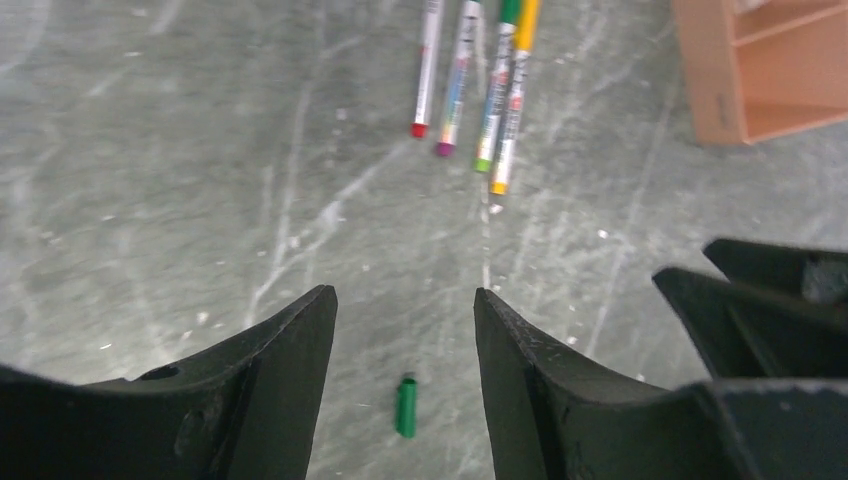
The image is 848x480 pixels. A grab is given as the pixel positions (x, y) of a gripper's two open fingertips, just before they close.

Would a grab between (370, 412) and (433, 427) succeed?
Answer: Yes

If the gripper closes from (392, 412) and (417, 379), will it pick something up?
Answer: No

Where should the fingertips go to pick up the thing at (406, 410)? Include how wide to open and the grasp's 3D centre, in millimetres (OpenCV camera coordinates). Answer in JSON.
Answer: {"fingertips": [[382, 408], [425, 402]], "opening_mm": 33, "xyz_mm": [-13, 117, 311]}

